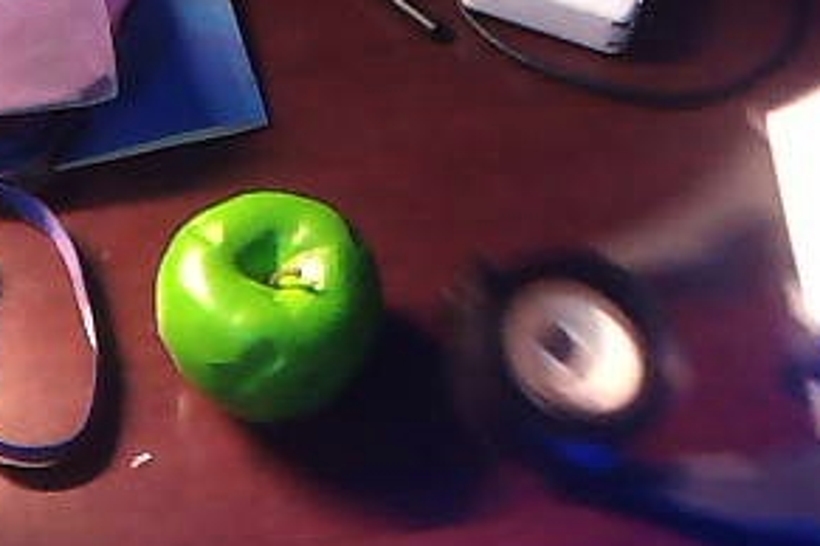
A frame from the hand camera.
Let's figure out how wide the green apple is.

79 mm

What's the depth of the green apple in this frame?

443 mm

